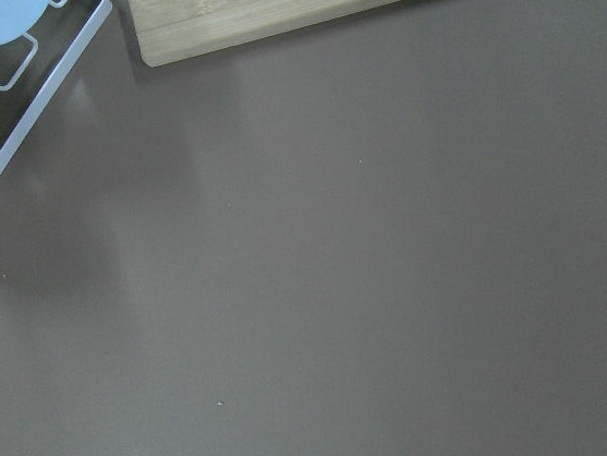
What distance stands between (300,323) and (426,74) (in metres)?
0.20

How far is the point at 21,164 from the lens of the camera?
1.231 ft

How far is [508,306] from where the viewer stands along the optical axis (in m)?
0.36

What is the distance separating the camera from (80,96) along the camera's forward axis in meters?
0.38

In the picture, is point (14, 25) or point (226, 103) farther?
point (226, 103)

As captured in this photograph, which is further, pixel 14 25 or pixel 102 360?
pixel 102 360

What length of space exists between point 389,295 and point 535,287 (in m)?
0.10

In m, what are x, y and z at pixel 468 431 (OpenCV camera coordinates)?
(0.115, 0.142, 0.353)

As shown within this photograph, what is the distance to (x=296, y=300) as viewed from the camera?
0.36 metres

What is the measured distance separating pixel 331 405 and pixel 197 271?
5.33 inches

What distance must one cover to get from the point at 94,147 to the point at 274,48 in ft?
0.50

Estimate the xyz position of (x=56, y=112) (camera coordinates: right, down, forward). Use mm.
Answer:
(-185, -86, 376)

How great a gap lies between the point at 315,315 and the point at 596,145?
231 mm

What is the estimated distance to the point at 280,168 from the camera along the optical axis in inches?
14.47

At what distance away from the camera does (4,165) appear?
373 millimetres

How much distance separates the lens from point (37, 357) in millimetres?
367

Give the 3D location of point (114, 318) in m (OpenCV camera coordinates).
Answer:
(-0.138, 0.066, 0.366)

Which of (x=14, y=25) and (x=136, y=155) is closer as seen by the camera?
(x=14, y=25)

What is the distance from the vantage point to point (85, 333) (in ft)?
1.20

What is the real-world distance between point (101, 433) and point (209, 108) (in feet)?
0.82

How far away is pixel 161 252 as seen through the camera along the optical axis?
36.8 centimetres
